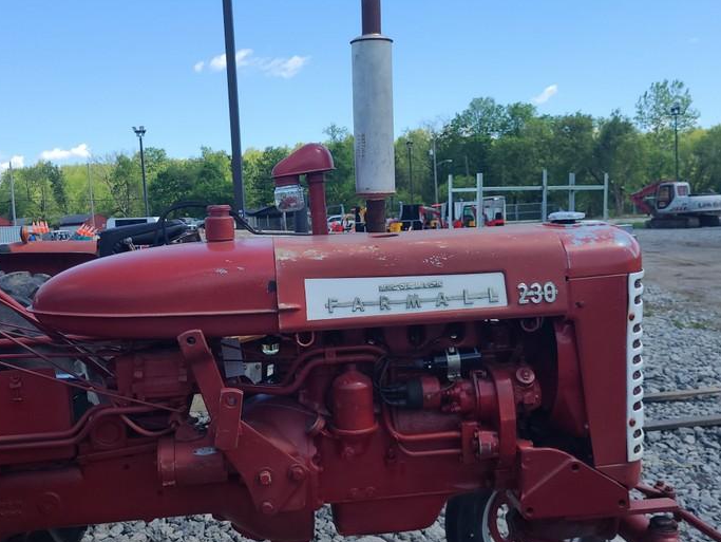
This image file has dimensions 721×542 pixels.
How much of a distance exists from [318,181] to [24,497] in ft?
4.56

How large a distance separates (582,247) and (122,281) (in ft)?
4.64

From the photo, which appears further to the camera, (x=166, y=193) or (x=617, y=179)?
(x=617, y=179)

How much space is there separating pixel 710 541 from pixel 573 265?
197 cm

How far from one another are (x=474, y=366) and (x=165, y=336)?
1001 mm

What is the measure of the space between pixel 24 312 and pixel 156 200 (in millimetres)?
51033

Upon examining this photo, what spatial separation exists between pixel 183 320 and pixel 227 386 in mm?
279

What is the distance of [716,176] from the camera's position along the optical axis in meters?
56.2

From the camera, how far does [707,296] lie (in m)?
12.6

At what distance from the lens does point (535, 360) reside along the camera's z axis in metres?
2.62

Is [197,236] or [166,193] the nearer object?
[197,236]

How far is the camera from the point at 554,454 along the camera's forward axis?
2.45 meters

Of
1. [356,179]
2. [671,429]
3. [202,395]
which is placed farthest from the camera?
[671,429]

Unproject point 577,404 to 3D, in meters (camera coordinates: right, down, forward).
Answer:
(0.71, 0.43, 2.53)

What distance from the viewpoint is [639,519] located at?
104 inches

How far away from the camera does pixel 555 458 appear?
8.04 feet

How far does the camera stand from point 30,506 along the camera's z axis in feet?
7.71

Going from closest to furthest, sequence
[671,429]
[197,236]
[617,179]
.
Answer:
[197,236], [671,429], [617,179]

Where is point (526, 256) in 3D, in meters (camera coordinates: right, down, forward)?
(0.51, -0.05, 2.39)

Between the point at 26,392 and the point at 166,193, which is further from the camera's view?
the point at 166,193

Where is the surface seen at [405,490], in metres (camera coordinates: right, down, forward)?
(0.15, 0.71, 2.50)

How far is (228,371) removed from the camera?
2473mm

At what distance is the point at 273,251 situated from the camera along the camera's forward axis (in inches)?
91.0
